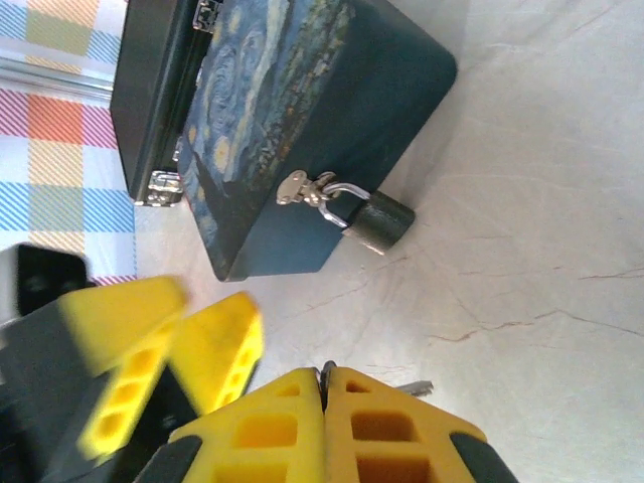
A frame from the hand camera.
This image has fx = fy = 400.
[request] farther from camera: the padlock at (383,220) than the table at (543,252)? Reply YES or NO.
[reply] YES.
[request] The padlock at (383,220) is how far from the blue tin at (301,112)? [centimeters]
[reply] 7.3 cm.
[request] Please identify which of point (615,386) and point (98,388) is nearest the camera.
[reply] Point (98,388).
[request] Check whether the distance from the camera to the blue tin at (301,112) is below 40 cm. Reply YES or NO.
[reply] YES.
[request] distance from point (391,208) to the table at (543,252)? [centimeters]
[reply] 7.6 cm.
